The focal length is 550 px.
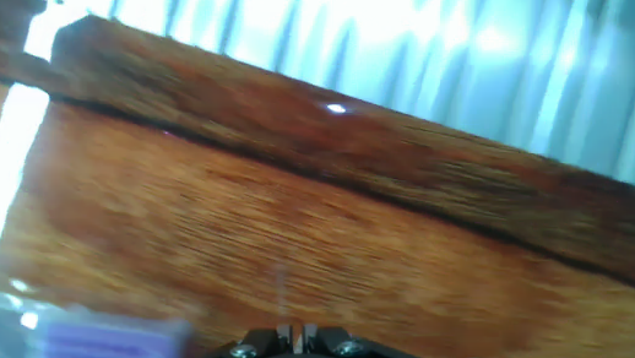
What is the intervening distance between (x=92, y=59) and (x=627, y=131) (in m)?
0.364

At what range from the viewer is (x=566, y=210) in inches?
14.96

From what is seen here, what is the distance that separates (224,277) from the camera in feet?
1.237

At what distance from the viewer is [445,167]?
0.378 meters

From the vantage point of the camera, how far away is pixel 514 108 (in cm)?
37.9

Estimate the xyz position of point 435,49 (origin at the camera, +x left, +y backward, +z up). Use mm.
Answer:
(-80, -376, 87)

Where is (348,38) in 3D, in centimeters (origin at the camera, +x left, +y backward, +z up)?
(-2.1, -37.5, 9.5)

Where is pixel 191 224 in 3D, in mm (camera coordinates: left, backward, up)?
(86, -376, -31)

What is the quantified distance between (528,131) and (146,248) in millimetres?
272

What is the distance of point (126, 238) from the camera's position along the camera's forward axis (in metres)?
0.375

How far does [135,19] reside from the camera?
37.1 centimetres

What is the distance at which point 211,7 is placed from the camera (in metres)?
0.372

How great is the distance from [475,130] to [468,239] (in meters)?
0.074

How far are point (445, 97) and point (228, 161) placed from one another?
15.3 cm

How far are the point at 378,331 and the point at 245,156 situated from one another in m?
0.150

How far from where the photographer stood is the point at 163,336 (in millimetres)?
378

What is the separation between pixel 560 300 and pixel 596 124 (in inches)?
4.80

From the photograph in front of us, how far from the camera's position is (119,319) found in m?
0.377
